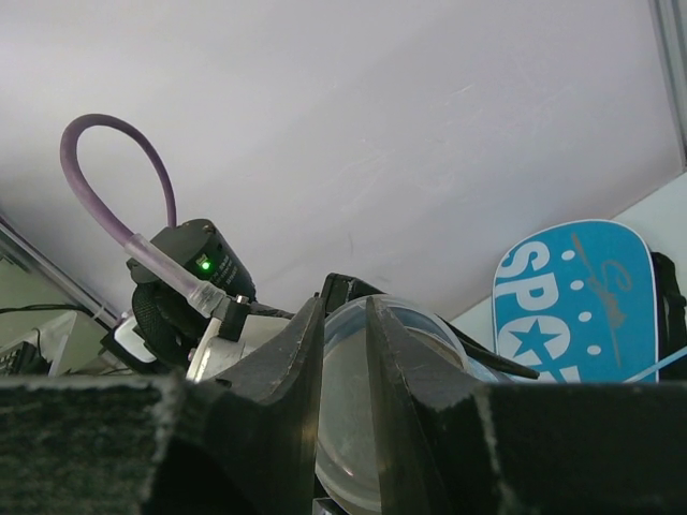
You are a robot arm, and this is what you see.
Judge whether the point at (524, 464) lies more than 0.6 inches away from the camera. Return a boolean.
True
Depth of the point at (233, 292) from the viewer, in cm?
25.2 centimeters
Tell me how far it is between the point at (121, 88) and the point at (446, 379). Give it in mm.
650 millimeters
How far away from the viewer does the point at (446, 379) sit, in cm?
7.8 centimeters
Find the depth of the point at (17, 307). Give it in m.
0.648 meters
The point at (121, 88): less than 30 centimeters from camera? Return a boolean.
False
